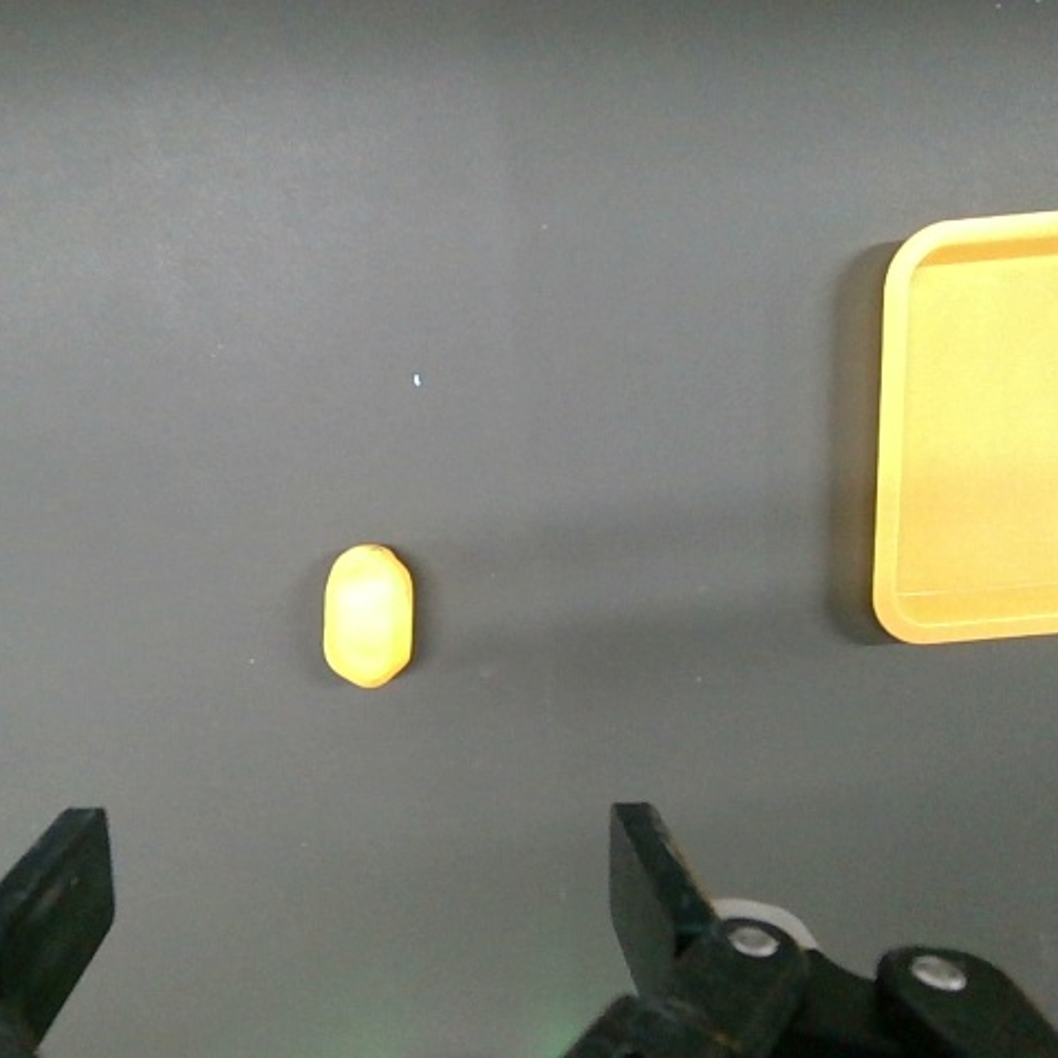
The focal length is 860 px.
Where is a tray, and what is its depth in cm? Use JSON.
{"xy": [995, 468], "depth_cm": 55.2}
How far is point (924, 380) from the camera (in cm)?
53.9
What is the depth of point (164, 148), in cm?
51.1
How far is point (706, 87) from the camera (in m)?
0.503
